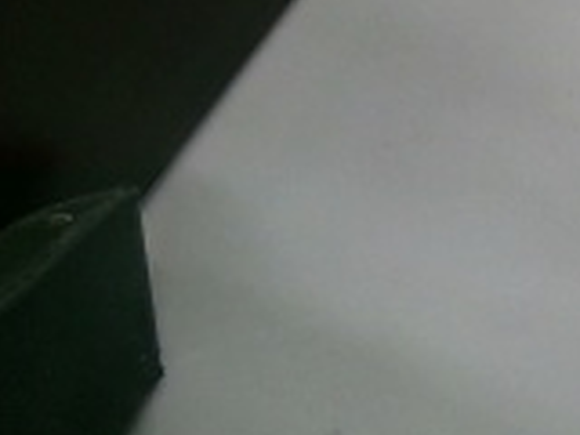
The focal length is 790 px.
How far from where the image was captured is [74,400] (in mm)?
83

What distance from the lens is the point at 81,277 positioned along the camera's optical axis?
8.3 cm

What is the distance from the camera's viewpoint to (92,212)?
8.7 centimetres

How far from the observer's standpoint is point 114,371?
9.0cm

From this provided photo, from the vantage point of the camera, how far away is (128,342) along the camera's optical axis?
9.3cm

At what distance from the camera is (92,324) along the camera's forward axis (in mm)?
86

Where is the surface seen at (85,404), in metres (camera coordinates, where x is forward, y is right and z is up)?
(0.085, -0.019, -0.018)

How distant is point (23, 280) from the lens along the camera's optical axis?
7.5 cm

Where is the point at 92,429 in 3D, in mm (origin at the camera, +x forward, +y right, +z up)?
(87, -19, -21)

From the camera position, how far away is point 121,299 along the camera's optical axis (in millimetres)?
91

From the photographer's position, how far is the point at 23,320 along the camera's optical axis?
75mm
